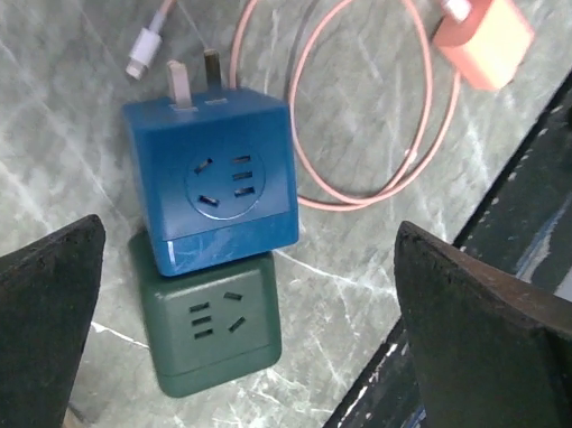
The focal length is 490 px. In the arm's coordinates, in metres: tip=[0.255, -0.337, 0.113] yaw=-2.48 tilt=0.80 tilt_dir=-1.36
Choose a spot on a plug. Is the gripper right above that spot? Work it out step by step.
Plug: pixel (482, 42)
Going straight down, the gripper lands at: (213, 200)
Offset right in the image ≈ 0.156 m
Offset up in the image ≈ 0.066 m
Image right, in the arm's axes = (cos(yaw), sin(yaw)) = (cos(-2.48), sin(-2.48)) = (-0.789, -0.614)
Image up, in the arm's axes = (-sin(yaw), cos(yaw)) = (0.614, -0.789)
Move = offset right · image right + offset up · image up = 0.156 · (-0.789, -0.614) + 0.066 · (0.614, -0.789) = (-0.083, -0.148) m
Target = tip + move = (0.255, -0.337) + (-0.083, -0.148) = (0.172, -0.485) m
Length of the move = √((-0.083)² + (-0.148)²) = 0.170 m
Lined up (within 0.02 m)? 0.170 ≥ 0.02, so no
